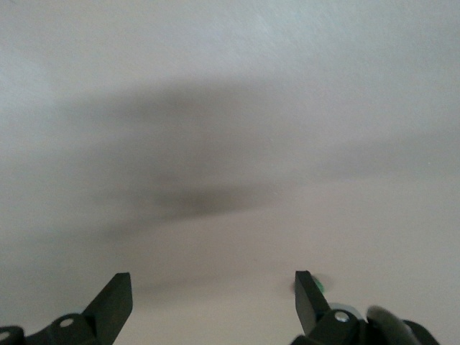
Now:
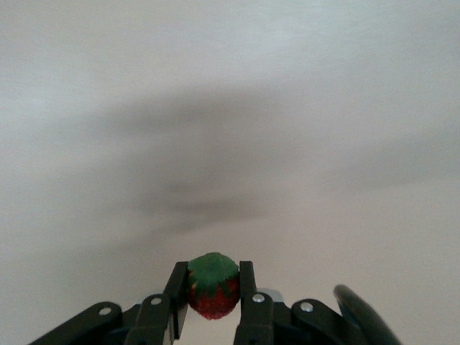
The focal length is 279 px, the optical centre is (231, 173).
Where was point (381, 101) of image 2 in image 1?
[321, 121]
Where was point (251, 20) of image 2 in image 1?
[202, 41]
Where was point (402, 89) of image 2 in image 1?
[340, 112]
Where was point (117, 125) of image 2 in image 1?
[73, 132]
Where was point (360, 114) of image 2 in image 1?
[302, 132]
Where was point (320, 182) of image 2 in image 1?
[266, 193]
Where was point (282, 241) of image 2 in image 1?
[232, 246]
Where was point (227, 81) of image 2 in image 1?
[180, 96]
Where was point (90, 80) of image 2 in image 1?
[46, 88]
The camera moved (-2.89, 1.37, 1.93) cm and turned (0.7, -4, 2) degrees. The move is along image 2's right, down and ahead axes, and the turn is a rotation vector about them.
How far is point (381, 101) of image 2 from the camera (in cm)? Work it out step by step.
Match in image 1: (321, 121)
Lens distortion: small
With the camera's turn undone = (321, 121) rotated by (-0.7, 4, -2) degrees = (341, 120)
Shift in x = 341 - 381 = -40 px
Pixels from centre = 341 - 231 = 110 px
Depth = (focal length * move right - pixels from centre * move ahead) / shift = (279 * (-2.89) - 110 * 1.93) / (-40) = (-806.31 - 212.3) / (-40) = -1018.61 / (-40) = 25.5 cm
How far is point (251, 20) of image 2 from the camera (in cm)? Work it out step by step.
Match in image 1: (202, 41)
Lens distortion: small
With the camera's turn undone = (202, 41) rotated by (-0.7, 4, -2) degrees = (217, 47)
Shift in x = 217 - 251 = -34 px
Pixels from centre = 217 - 231 = -14 px
Depth = (focal length * move right - pixels from centre * move ahead) / shift = (279 * (-2.89) - (-14) * 1.93) / (-34) = (-806.31 - (-27.02)) / (-34) = -779.29 / (-34) = 22.9 cm
